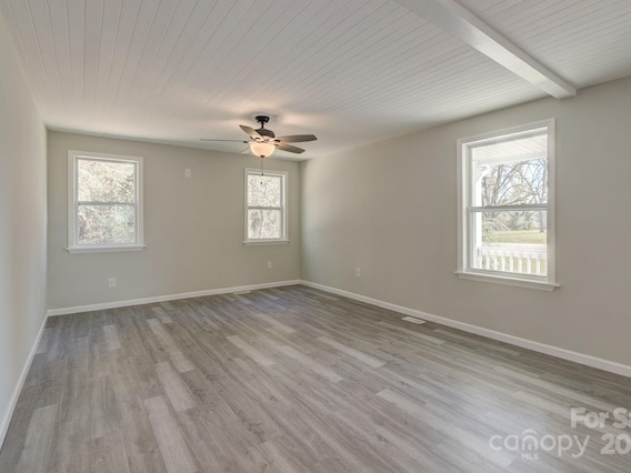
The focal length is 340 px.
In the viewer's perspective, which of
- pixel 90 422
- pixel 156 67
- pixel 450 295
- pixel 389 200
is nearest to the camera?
pixel 90 422

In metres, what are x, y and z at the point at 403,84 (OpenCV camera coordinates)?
(0.78, -1.34, 2.93)

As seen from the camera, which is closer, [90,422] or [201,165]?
[90,422]

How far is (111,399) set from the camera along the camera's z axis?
2459 millimetres

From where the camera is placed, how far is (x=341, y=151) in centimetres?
563

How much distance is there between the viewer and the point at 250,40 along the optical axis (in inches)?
88.9

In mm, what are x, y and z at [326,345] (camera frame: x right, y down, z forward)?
(113, 1114, 3426)

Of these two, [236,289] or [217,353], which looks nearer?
[217,353]

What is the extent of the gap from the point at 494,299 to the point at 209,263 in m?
4.32

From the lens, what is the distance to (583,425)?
200cm

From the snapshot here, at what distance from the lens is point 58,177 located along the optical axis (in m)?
4.59

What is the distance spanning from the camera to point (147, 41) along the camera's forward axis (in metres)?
2.30

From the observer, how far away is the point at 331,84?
296 centimetres

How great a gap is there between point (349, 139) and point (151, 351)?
3.60 m

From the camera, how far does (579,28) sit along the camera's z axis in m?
2.00

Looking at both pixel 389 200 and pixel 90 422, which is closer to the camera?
pixel 90 422

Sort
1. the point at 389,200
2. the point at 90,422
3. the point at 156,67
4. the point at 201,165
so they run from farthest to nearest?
the point at 201,165, the point at 389,200, the point at 156,67, the point at 90,422

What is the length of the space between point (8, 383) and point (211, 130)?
3.27 meters

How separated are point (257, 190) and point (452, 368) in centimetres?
454

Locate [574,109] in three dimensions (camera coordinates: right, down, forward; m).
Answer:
(2.31, -1.13, 2.89)

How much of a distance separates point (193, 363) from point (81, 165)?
347 cm

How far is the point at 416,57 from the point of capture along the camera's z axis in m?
2.44

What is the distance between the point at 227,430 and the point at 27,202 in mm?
2641
